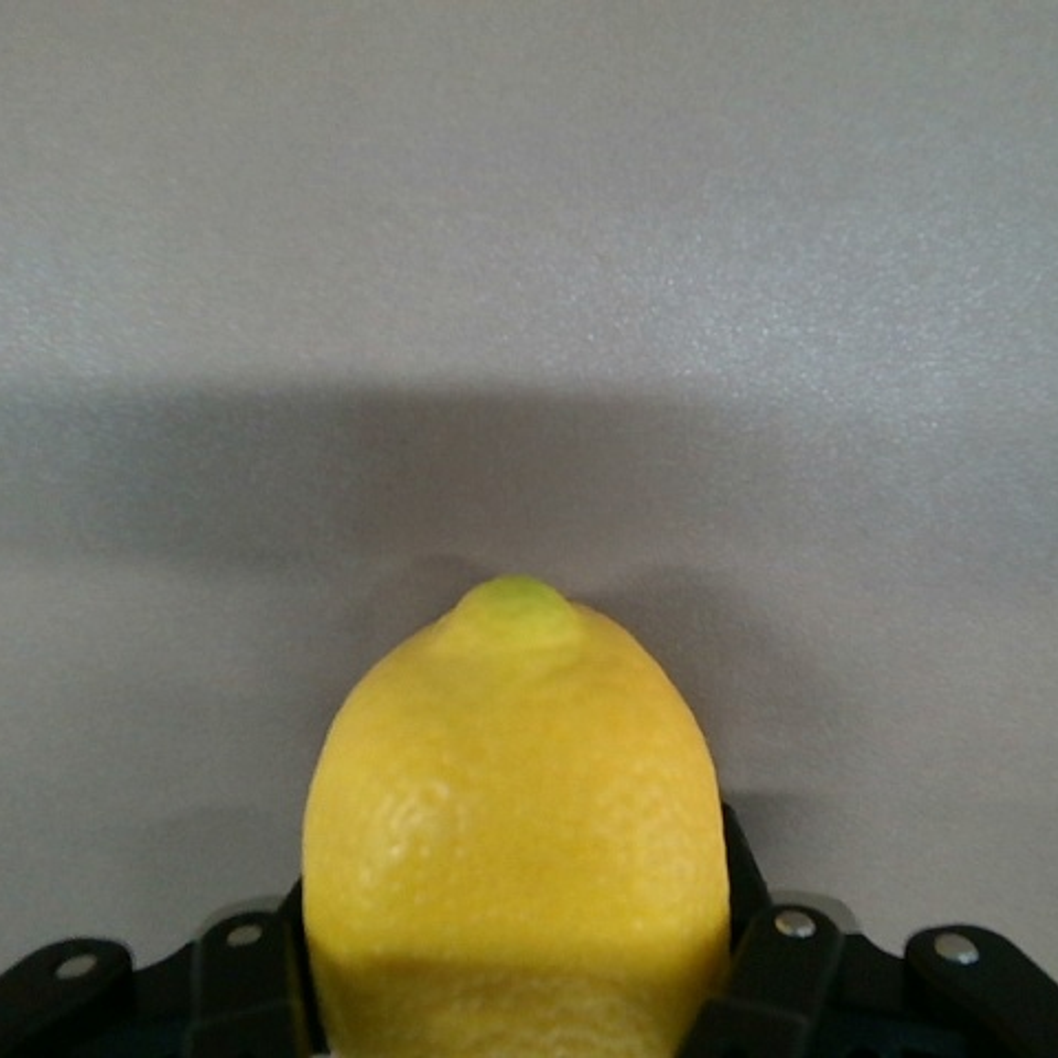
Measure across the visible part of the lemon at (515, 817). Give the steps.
Real size: about 5.6 cm
Edge pixels: (305, 817), (719, 817)
Size in pixels = 719 - 305 = 414 px
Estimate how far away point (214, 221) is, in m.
0.14
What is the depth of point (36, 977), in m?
0.10
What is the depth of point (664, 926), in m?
0.10
